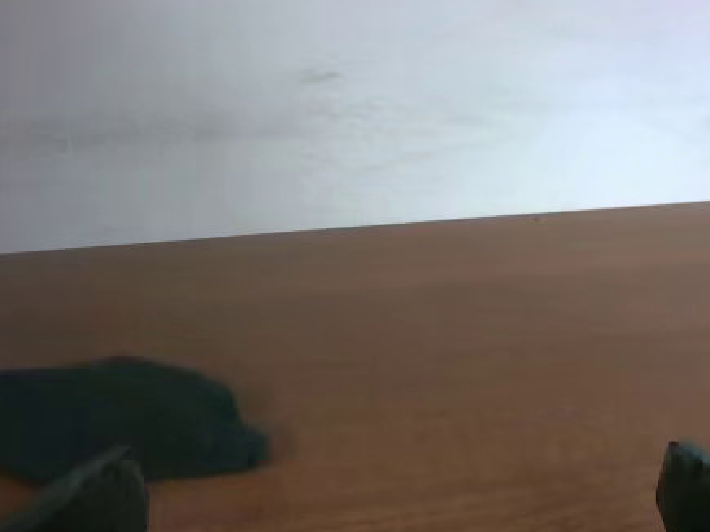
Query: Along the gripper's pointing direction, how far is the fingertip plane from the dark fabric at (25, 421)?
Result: 17.7 cm.
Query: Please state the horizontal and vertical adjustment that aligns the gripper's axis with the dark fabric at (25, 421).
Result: Left: 23.0 cm / down: 14.2 cm.
